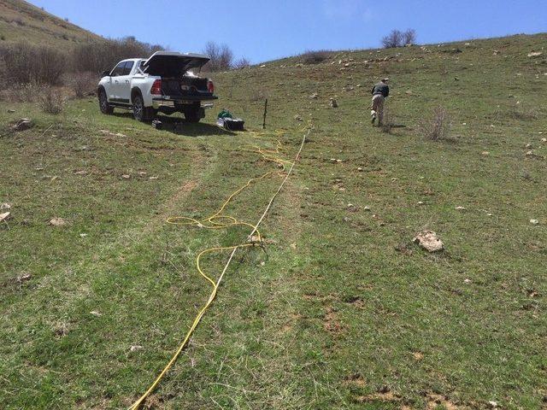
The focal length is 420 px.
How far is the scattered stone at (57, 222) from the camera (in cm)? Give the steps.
Endpoints: (49, 222), (66, 222)
True span ~ 19.1 cm
Apparent span = 66 - 49 = 17 px
Distance from the camera = focal length * true span / apparent span = 420 * 19.1 / 17 = 471.9 cm
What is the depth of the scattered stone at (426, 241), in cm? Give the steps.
Endpoints: (419, 232), (441, 250)
True span ~ 34.2 cm
Apparent span = sqrt((441 - 419)**2 + (250 - 232)**2) = 28 px
Distance from the camera = focal length * true span / apparent span = 420 * 34.2 / 28 = 513.0 cm
